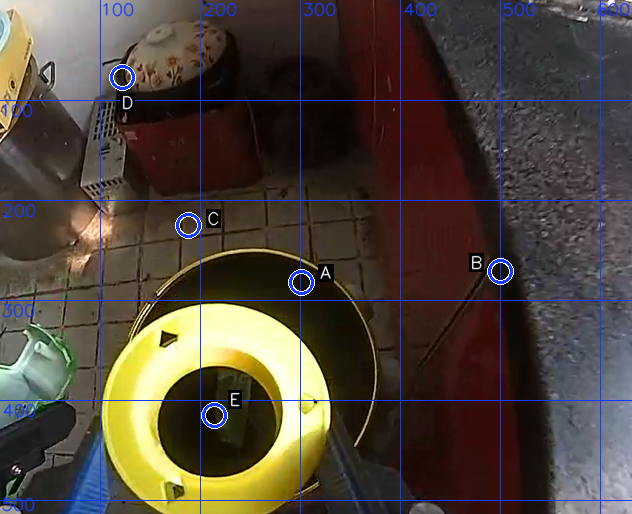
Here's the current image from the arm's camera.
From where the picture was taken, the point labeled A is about 479 mm away.
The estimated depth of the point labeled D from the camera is 884 mm.
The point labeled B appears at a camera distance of 171 mm.
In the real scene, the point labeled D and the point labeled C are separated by 381 mm, point to point.
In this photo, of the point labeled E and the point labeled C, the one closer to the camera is the point labeled E.
